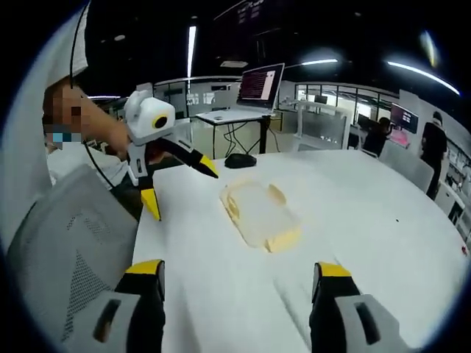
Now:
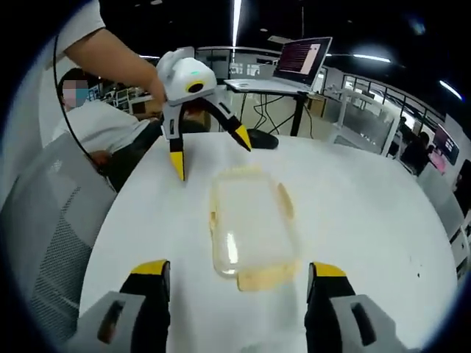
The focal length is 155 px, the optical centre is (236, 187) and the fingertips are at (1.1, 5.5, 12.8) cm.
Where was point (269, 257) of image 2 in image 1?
[279, 229]
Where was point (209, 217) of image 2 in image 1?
[230, 214]
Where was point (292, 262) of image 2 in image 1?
[295, 231]
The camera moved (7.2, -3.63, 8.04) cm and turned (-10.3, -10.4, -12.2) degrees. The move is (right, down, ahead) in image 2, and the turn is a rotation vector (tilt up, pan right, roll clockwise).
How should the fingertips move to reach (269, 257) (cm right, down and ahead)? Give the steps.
In image 1: (279, 229)
Lens distortion: small
Corrected for the turn = (279, 229) rotated by (10.3, 10.4, 12.2) degrees = (301, 213)
Disparity in y = 213 − 257 = -44 px
Pixels from centre = 213 − 187 = 26 px
Depth = (focal length × move down − pixels from centre × move ahead) ÷ disparity = (155 × (-3.63) − 26 × 8.04) ÷ (-44) = (-562.65 − 209.04) ÷ (-44) = -771.69 ÷ (-44) = 17.5 cm
Right of the camera ≈ 4.1 cm
Down from the camera ≈ 8.7 cm
From the fingertips = (right, down, depth) − fingertips = (4.1, 8.7, 17.5) − (1.1, 5.5, 12.8) = (3.0, 3.2, 4.7) cm
Between the fingers? no
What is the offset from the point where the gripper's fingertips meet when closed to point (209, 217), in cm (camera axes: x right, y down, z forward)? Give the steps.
In image 1: (230, 214)
Lens distortion: small
Corrected for the turn = (230, 214) rotated by (10.3, 10.4, 12.2) degrees = (255, 187)
Disparity in x = 255 − 209 = 46 px
Pixels from centre = 255 − 236 = 19 px
Depth = (focal length × move right − pixels from centre × move ahead) ÷ disparity = (155 × 7.2 − 19 × 8.04) ÷ 46 = (1116 − 152.76) ÷ 46 = 963.24 ÷ 46 = 20.9 cm
Right of the camera = (x − centre x) × depth ÷ focal length = (209 − 236) × 20.9 ÷ 155 = -3.6 cm
Down from the camera = (y − centre y) × depth ÷ focal length = (217 − 187) × 20.9 ÷ 155 = 4.0 cm
From the fingertips = (right, down, depth) − fingertips = (-3.6, 4.0, 20.9) − (1.1, 5.5, 12.8) = (-4.7, -1.5, 8.1) cm
Between the fingers? no
